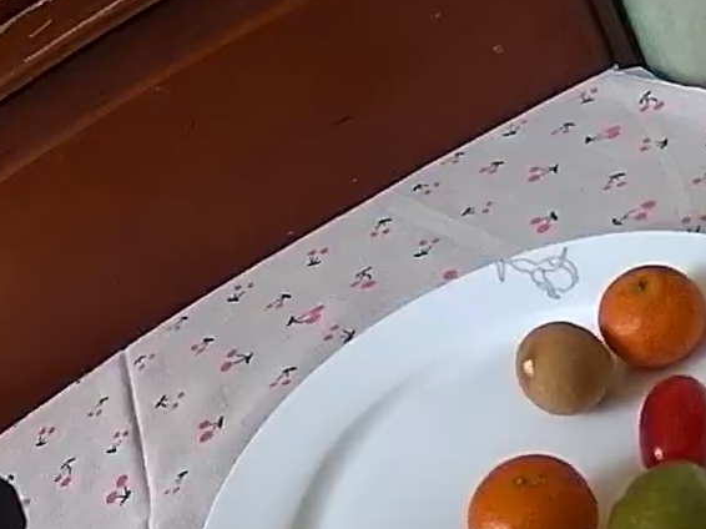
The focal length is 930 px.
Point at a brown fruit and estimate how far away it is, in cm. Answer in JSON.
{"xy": [563, 367], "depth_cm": 25.4}
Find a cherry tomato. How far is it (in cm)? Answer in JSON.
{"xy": [681, 418], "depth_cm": 22.5}
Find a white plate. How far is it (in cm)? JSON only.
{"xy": [362, 469], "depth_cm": 29.1}
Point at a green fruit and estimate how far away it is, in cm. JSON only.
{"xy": [667, 525], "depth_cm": 19.1}
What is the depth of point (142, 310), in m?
0.466
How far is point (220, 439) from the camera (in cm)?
34.6
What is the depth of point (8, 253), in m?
0.435
